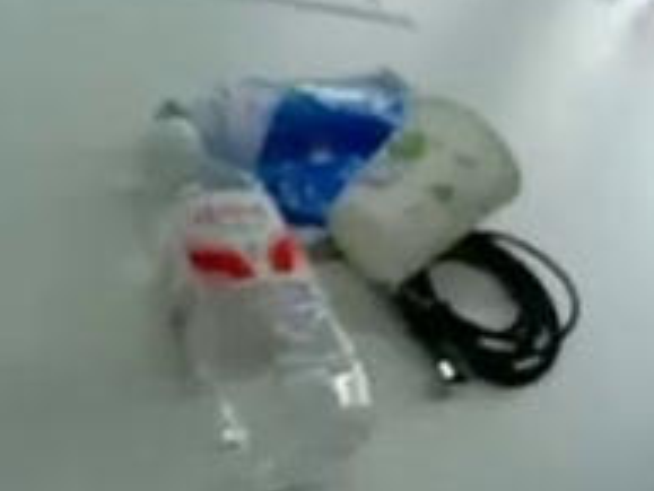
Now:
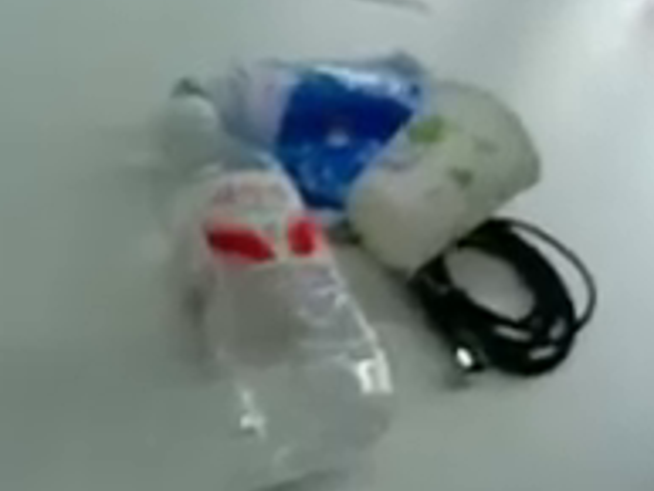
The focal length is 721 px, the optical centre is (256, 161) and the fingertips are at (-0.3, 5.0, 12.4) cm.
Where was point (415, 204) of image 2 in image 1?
[396, 220]
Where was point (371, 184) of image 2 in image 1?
[352, 201]
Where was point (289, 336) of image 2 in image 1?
[269, 352]
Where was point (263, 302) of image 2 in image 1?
[244, 319]
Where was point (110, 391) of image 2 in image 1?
[95, 406]
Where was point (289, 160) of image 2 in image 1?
[271, 179]
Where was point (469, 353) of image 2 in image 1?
[451, 365]
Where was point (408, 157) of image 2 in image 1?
[389, 173]
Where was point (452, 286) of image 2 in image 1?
[435, 299]
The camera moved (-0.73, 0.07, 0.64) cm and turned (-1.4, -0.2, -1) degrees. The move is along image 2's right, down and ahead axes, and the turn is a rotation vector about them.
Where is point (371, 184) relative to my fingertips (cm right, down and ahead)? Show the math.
Same point in image 1: (352, 201)
Lens distortion: small
Corrected for the turn = (352, 201) rotated by (1.4, 0.2, 1) degrees = (354, 185)
Disparity in x = 354 - 371 = -17 px
Pixels from centre = 354 - 256 = 98 px
Depth = (focal length * move right - pixels from centre * move ahead) / disparity = (721 * (-0.73) - 98 * 0.64) / (-17) = (-526.33 - 62.72) / (-17) = -589.05 / (-17) = 34.6 cm
Right of the camera = (x - centre x) * depth / focal length = (371 - 256) * 34.6 / 721 = 5.5 cm
Down from the camera = (y - centre y) * depth / focal length = (184 - 161) * 34.6 / 721 = 1.1 cm
From the fingertips = (right, down, depth) - fingertips = (5.5, 1.1, 34.6) - (-0.3, 5.0, 12.4) = (5.8, -3.9, 22.2) cm
Between the fingers? no
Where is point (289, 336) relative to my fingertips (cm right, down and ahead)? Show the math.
Same point in image 1: (269, 352)
Lens distortion: small
Corrected for the turn = (269, 352) rotated by (1.4, 0.2, 1) degrees = (268, 333)
Disparity in x = 268 - 289 = -21 px
Pixels from centre = 268 - 256 = 12 px
Depth = (focal length * move right - pixels from centre * move ahead) / disparity = (721 * (-0.73) - 12 * 0.64) / (-21) = (-526.33 - 7.68) / (-21) = -534.01 / (-21) = 25.4 cm
Right of the camera = (x - centre x) * depth / focal length = (289 - 256) * 25.4 / 721 = 1.2 cm
Down from the camera = (y - centre y) * depth / focal length = (336 - 161) * 25.4 / 721 = 6.2 cm
From the fingertips = (right, down, depth) - fingertips = (1.2, 6.2, 25.4) - (-0.3, 5.0, 12.4) = (1.5, 1.2, 13.0) cm
Between the fingers? no
